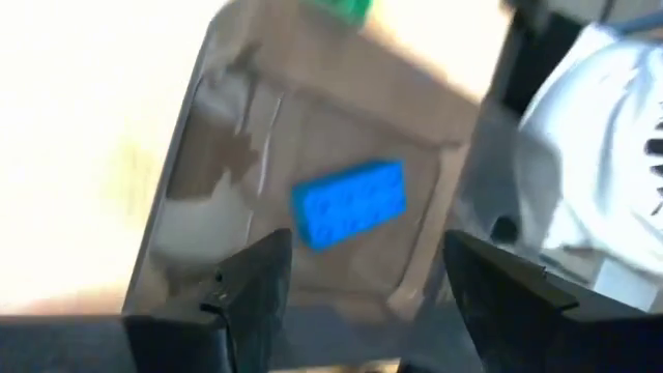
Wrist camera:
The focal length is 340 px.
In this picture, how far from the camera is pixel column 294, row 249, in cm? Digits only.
20.7

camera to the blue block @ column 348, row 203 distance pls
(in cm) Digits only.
20.0

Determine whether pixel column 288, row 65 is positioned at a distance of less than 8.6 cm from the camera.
No

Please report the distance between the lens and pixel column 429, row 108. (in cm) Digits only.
23.9

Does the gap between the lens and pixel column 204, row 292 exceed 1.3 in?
Yes

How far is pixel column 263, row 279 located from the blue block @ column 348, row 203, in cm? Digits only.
12.5

